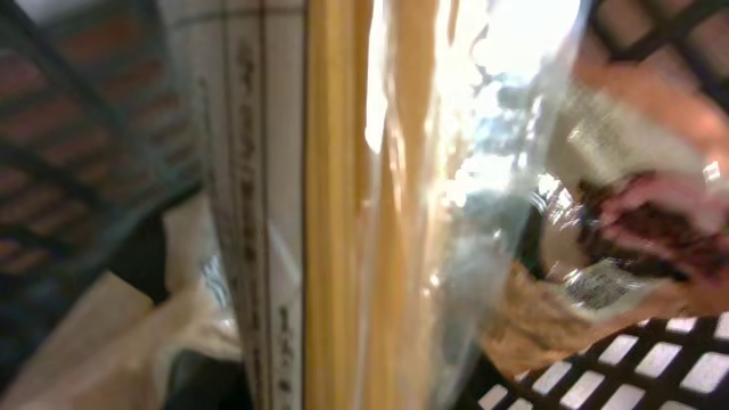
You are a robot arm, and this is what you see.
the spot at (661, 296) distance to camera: 18 cm
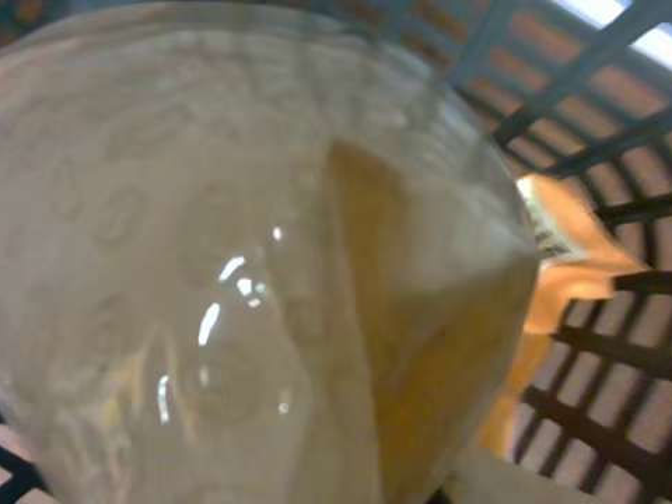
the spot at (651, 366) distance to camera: 16 cm
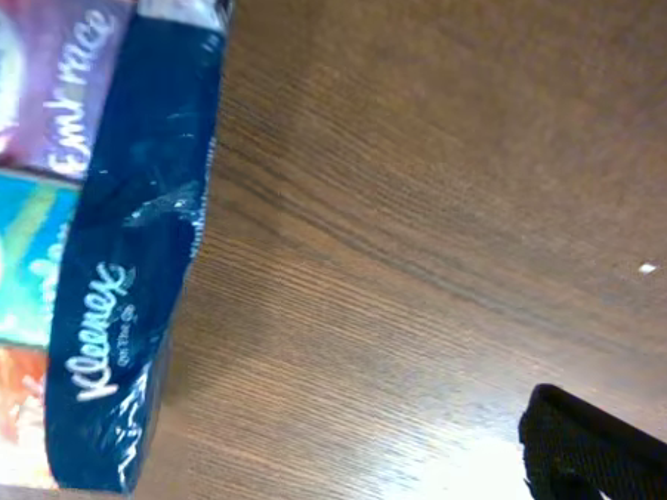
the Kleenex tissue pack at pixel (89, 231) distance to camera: 14 cm
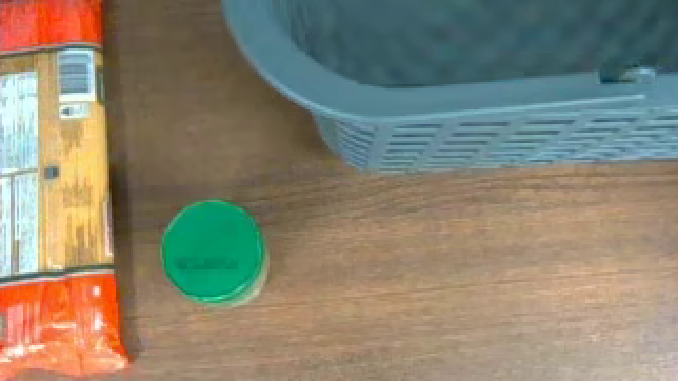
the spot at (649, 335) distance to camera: 53 cm
